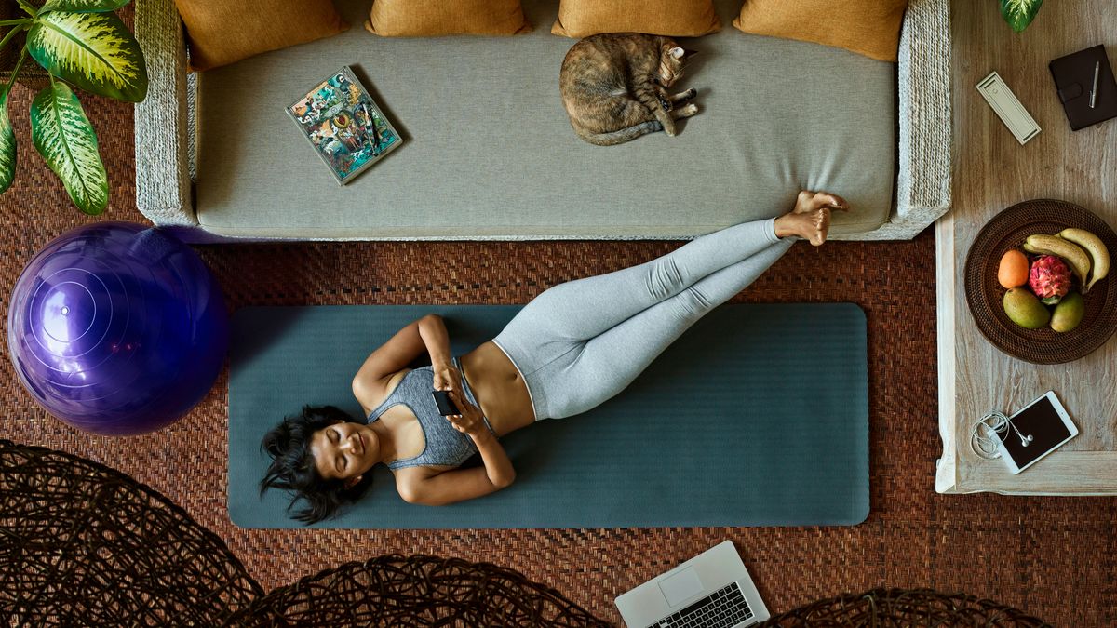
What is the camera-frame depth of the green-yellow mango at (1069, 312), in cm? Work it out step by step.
Edges: (1067, 295), (1067, 332)
Real size parallel to the image plane ≈ 9.7 cm
Apparent size = 332 - 295 = 37 px
Focal length ≈ 790 px
Distance = focal length * real size / apparent size = 790 * 9.7 / 37 = 207.1 cm
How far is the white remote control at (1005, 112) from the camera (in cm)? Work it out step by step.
Edges: (983, 78), (1032, 139)
Real size parallel to the image plane ≈ 20.9 cm
Apparent size = sqrt((1032 - 983)^2 + (139 - 78)^2) = 78 px
Distance = focal length * real size / apparent size = 790 * 20.9 / 78 = 211.7 cm
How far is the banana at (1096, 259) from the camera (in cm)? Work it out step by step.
Edges: (1067, 228), (1096, 283)
Real size parallel to the image plane ≈ 16.1 cm
Apparent size = sqrt((1096 - 1067)^2 + (283 - 228)^2) = 62 px
Distance = focal length * real size / apparent size = 790 * 16.1 / 62 = 205.1 cm
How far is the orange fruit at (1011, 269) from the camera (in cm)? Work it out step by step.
Edges: (1013, 249), (1013, 288)
Real size parallel to the image plane ≈ 10.2 cm
Apparent size = 288 - 249 = 39 px
Distance = focal length * real size / apparent size = 790 * 10.2 / 39 = 206.6 cm
